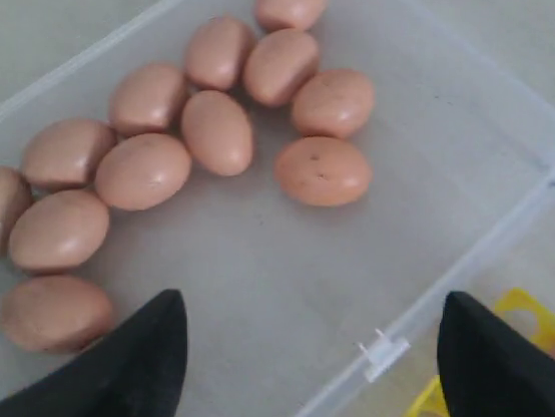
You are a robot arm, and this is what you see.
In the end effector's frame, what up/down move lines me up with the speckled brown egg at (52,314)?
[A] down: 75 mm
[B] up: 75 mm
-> [A]
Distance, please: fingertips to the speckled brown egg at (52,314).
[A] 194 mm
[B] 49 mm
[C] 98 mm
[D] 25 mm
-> [A]
